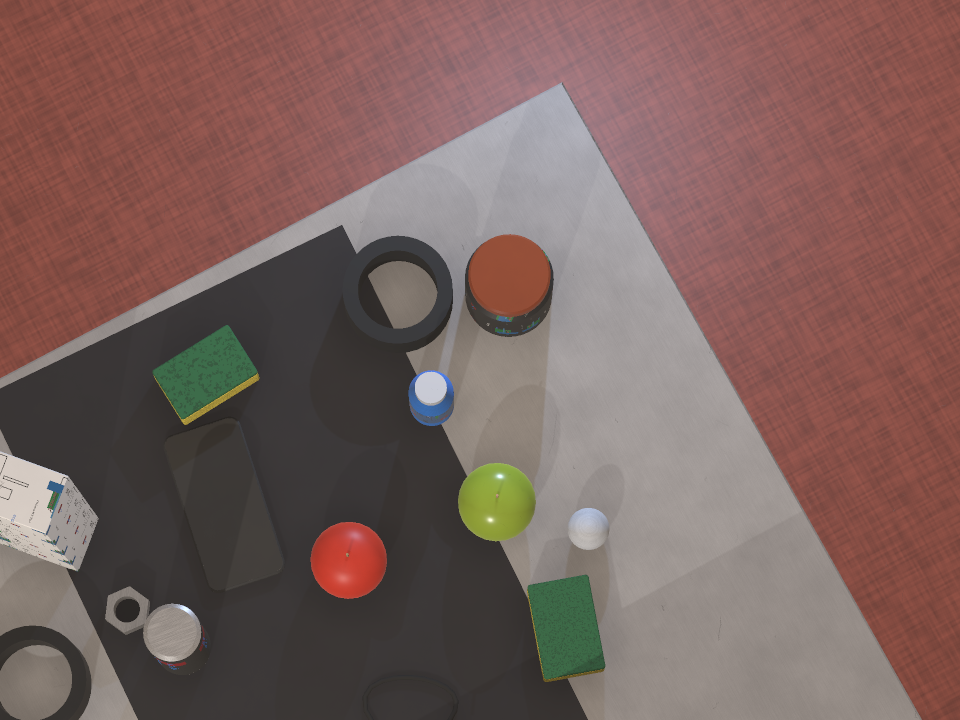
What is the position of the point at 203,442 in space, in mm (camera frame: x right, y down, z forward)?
(-264, 79, 3511)

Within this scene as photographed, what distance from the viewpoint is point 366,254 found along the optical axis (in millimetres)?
3504

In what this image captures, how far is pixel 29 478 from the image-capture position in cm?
324.2

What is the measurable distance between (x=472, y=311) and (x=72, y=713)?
0.535 m

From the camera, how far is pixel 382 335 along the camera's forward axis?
349.0 centimetres

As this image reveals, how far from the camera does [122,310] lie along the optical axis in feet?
14.265

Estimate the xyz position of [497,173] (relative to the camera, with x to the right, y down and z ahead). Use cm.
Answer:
(1.7, -18.1, 356.8)

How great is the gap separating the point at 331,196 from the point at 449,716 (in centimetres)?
106.0

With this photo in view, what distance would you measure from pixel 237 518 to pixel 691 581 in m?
0.436

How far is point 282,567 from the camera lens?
3.490 metres

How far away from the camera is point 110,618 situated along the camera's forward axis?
3468 millimetres

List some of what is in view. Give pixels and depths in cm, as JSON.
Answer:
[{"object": "bottle", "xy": [431, 398], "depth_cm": 343.6}, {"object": "nut", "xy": [114, 603], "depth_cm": 347.1}]

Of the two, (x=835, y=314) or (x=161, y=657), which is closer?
(x=161, y=657)

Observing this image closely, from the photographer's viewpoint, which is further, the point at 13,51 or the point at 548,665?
the point at 13,51

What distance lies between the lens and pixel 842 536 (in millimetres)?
4300

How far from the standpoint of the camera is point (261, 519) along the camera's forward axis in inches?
137.71

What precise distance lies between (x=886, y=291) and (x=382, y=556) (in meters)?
1.101
